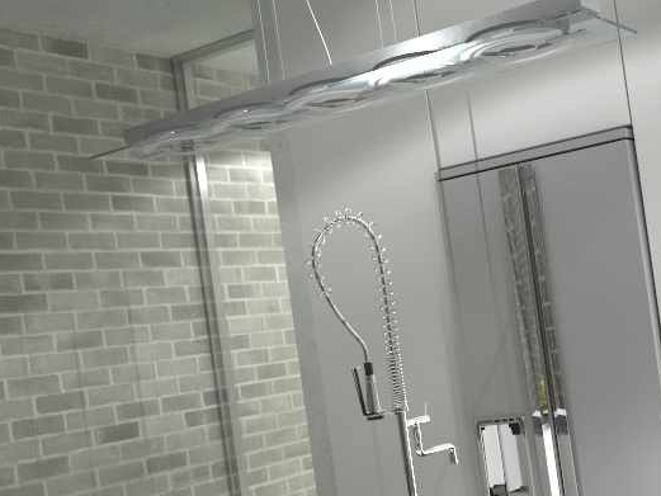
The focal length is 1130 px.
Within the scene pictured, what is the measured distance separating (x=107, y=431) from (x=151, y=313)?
62 centimetres

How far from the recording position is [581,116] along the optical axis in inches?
147

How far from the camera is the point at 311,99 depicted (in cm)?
276

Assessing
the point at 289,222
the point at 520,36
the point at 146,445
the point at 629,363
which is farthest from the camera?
the point at 146,445

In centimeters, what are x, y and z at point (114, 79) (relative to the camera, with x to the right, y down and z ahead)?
(-100, -79, 550)

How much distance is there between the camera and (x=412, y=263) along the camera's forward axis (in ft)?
13.6

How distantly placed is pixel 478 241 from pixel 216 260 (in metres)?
2.03

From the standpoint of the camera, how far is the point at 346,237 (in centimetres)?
433

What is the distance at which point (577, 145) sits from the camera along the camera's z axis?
145 inches

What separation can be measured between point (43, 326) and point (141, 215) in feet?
2.62

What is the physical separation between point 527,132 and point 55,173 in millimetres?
2269

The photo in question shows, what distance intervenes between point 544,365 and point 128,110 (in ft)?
8.68

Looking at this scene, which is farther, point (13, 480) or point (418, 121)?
point (13, 480)

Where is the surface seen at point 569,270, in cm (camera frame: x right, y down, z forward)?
(80, 7, 371)

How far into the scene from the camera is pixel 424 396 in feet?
13.5

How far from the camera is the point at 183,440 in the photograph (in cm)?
543

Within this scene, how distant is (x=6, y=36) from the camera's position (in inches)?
199

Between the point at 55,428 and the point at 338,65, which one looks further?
the point at 55,428

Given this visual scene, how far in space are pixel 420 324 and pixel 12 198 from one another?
75.1 inches

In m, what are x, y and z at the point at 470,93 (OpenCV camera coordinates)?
(0.49, -0.55, 3.99)

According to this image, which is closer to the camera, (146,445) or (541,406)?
(541,406)

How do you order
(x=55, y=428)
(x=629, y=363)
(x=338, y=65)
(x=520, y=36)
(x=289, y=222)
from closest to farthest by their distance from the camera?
(x=520, y=36), (x=338, y=65), (x=629, y=363), (x=289, y=222), (x=55, y=428)

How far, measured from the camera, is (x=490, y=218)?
3895 mm
